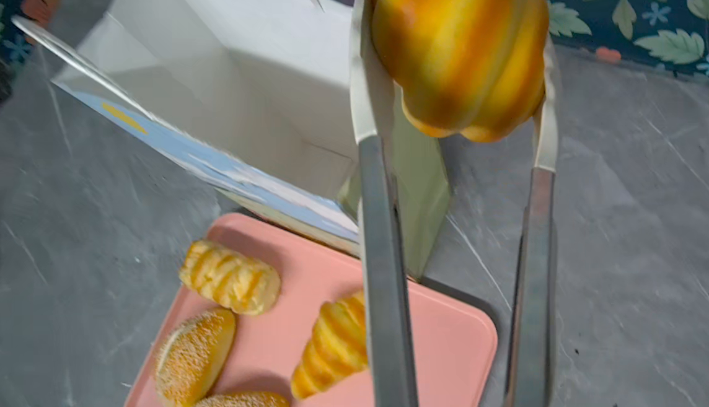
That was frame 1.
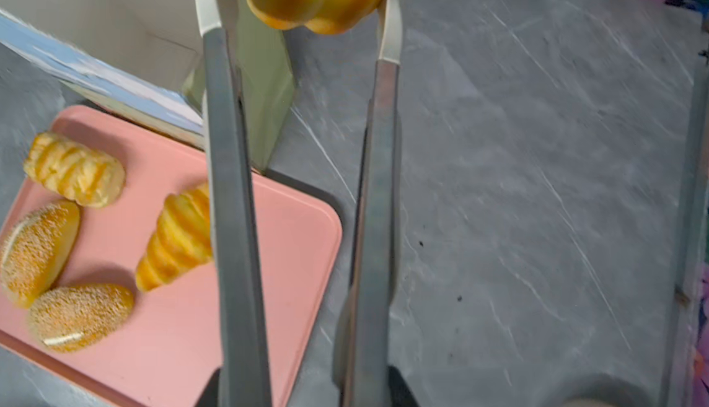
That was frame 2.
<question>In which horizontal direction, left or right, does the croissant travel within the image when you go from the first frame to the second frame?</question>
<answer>Left</answer>
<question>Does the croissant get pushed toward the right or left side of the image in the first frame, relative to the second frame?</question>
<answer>Right</answer>
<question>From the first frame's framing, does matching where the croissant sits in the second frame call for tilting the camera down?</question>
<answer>Yes</answer>
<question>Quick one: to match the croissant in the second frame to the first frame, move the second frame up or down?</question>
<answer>Down</answer>
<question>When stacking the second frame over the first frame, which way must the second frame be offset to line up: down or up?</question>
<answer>Down</answer>
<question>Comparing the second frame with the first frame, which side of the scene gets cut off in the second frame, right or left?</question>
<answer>Left</answer>
